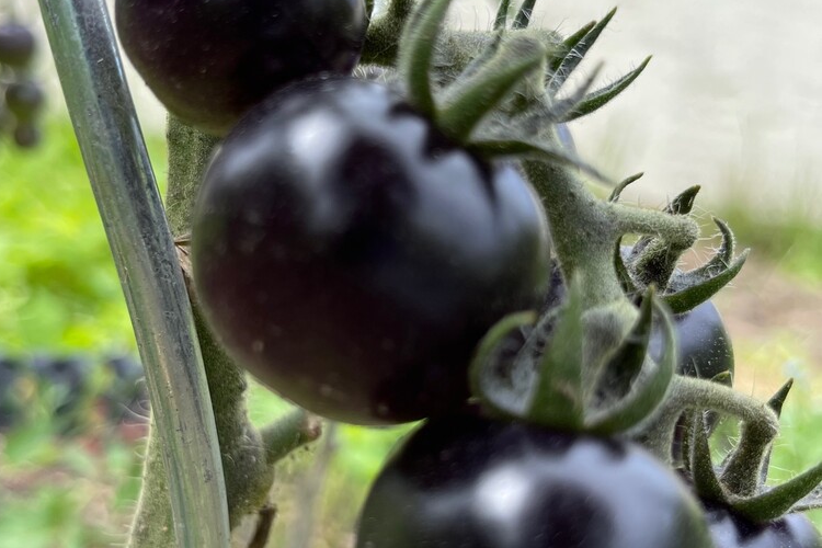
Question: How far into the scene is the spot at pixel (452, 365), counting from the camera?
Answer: 20.6 cm

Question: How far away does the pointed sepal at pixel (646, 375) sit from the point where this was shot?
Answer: 21.0 cm

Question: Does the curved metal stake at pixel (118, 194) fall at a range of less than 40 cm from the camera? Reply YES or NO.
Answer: YES

